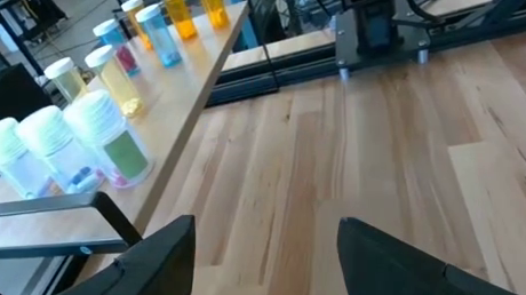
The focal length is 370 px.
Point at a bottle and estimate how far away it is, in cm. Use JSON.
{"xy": [102, 62], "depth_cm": 31.3}
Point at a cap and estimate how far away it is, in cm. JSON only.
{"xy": [63, 64], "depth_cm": 33.2}
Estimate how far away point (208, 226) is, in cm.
40.8
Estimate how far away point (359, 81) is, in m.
0.515
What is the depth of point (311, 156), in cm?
43.5
